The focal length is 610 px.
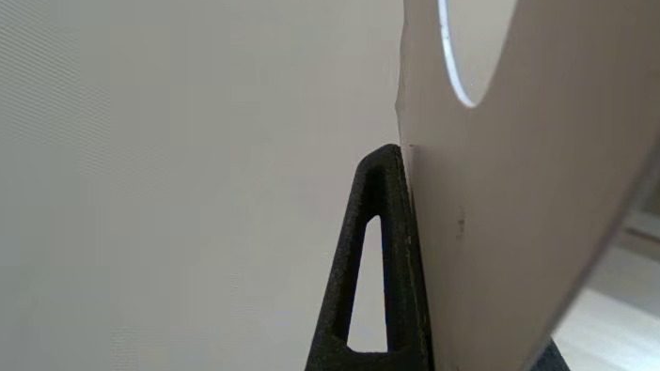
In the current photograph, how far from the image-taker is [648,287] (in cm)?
111.4

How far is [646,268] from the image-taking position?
1140mm

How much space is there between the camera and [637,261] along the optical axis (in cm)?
115.1

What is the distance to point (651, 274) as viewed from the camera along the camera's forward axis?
1.13 metres
